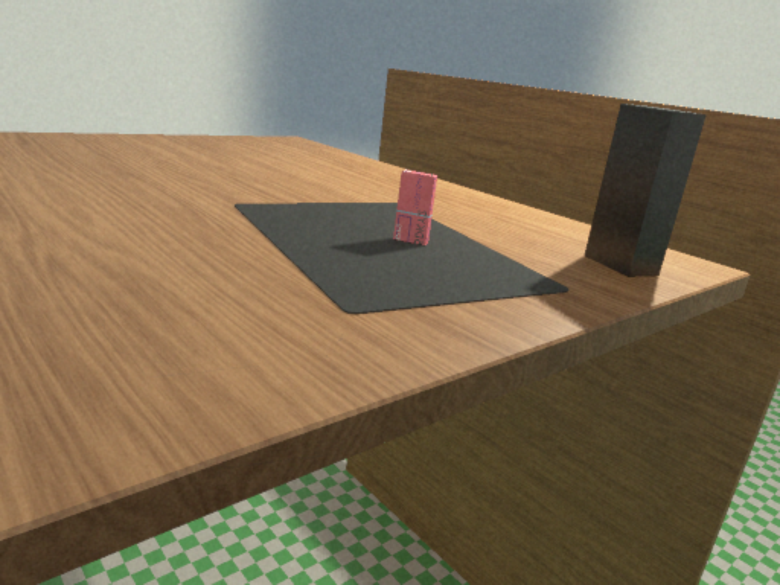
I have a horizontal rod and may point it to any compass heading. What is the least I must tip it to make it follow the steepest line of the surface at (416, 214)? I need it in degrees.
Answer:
90 deg.
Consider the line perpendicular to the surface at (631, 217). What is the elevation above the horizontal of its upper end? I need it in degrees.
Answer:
0 deg.
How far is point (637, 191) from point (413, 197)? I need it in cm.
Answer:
20.1cm.
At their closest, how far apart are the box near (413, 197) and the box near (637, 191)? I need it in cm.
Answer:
16.2cm.
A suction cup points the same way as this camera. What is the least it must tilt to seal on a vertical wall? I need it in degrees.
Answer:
21 deg.
